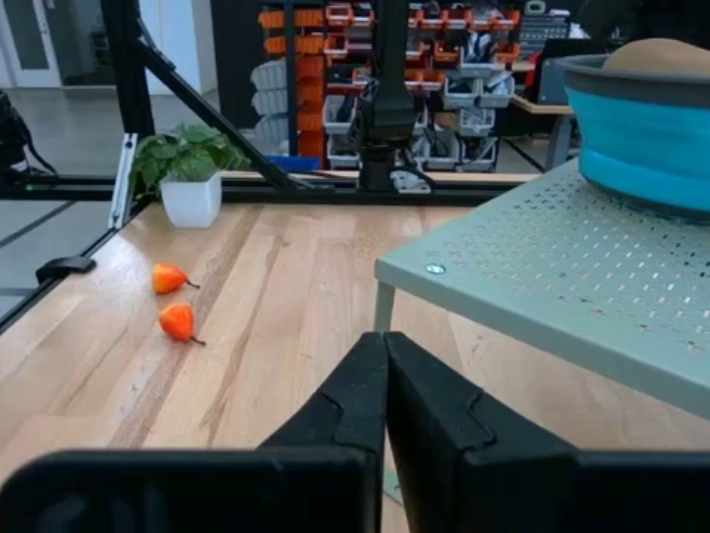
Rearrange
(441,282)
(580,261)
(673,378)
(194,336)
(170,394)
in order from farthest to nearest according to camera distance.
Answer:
(194,336) → (170,394) → (580,261) → (441,282) → (673,378)

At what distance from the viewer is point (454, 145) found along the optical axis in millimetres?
2351

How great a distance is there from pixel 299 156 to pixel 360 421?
283.9 cm

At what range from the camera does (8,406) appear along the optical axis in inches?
13.56

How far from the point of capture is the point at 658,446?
0.33 metres

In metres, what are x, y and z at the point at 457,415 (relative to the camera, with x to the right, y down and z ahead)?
(0.014, 0.021, 0.067)

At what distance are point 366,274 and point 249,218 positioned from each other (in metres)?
0.24

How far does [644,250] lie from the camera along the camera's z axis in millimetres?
250

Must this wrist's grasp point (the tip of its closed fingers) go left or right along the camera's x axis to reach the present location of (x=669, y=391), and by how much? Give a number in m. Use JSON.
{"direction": "right", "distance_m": 0.101}

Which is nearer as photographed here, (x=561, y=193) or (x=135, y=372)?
(x=561, y=193)

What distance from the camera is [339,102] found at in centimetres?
251.4

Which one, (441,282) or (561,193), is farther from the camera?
(561,193)

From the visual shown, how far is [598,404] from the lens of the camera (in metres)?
0.37

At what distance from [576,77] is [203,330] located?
0.36 m

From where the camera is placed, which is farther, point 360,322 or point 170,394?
point 360,322

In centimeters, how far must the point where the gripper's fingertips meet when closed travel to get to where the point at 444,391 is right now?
3.5

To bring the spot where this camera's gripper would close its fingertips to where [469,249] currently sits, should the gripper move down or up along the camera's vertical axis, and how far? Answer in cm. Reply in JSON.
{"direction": "up", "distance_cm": 2.8}

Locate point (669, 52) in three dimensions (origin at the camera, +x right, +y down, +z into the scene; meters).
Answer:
(0.165, -0.113, 0.258)

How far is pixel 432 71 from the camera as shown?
2.22m

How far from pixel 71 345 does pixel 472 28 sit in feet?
7.06

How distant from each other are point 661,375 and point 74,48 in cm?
576.7

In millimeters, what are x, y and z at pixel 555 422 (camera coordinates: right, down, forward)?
(144, 113, 350)

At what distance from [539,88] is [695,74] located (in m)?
2.14

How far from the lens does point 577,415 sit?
0.36 metres

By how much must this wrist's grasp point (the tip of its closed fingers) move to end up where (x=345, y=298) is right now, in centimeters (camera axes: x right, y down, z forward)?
(-1.6, 1.4, 38.9)

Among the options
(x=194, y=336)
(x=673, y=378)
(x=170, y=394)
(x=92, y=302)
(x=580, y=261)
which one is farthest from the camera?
(x=92, y=302)

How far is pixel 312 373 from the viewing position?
39.1 cm
